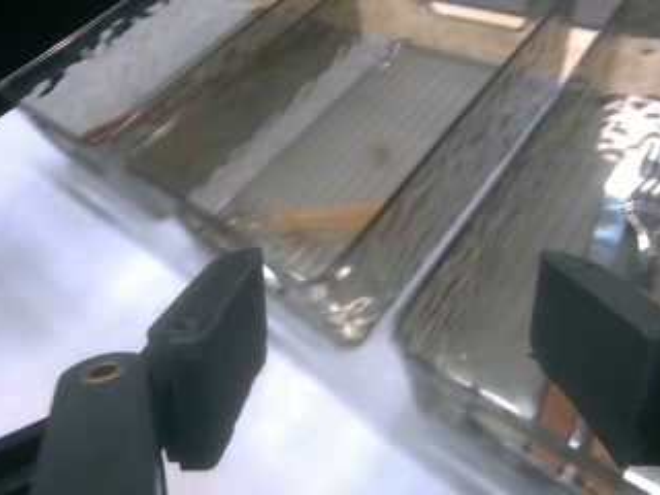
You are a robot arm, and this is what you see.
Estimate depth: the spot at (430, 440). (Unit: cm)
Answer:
That's 21.0 centimeters.
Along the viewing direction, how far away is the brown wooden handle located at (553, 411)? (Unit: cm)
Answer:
Roughly 19.7 centimeters from the viewpoint.
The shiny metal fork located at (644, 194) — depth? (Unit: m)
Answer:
Around 0.252 meters.
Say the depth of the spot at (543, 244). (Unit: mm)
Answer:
It's 251 millimeters away.
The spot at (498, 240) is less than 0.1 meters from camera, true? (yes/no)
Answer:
no
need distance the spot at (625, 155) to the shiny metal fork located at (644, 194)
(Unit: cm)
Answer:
Approximately 3.3 centimeters.
